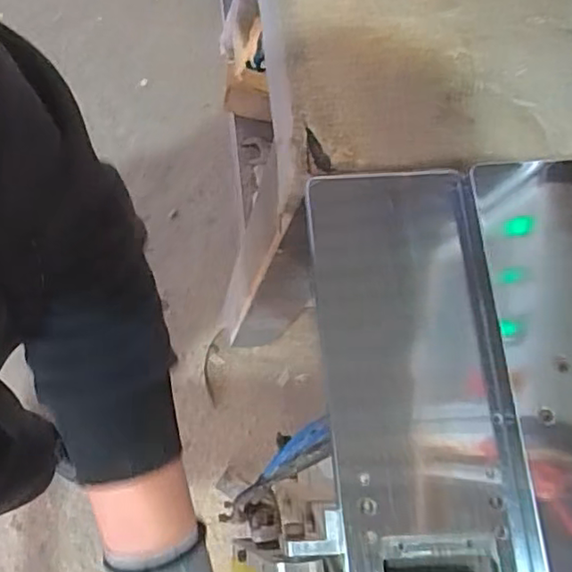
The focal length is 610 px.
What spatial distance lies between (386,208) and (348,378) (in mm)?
303

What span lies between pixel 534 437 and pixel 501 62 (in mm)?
448

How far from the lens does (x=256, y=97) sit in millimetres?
1169

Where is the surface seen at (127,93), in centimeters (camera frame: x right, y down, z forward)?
(-42.5, -50.4, 152.5)

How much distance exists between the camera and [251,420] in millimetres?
1388

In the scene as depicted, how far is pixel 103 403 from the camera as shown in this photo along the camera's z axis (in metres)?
0.373

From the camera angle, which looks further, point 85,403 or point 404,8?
point 404,8

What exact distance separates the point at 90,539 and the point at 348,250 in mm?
833

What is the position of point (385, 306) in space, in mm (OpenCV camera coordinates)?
(157, 34, 1110)

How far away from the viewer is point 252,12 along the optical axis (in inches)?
33.98

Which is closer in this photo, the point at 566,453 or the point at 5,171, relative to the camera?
the point at 5,171

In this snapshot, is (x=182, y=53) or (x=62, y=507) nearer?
(x=62, y=507)

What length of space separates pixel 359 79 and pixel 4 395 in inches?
18.20

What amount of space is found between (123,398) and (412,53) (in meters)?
0.422

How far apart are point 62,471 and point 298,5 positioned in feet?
3.570

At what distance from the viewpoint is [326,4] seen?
0.593 metres

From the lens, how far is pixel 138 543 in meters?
0.386

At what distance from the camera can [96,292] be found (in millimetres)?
355

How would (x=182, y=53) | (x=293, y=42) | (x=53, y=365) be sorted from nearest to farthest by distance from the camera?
(x=53, y=365) → (x=293, y=42) → (x=182, y=53)

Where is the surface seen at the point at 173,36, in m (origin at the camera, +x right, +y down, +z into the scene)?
(-0.320, -0.684, 1.605)

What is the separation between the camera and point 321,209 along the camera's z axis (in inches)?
43.57

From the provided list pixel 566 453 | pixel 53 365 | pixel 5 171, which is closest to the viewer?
pixel 5 171

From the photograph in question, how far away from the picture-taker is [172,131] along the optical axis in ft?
5.059
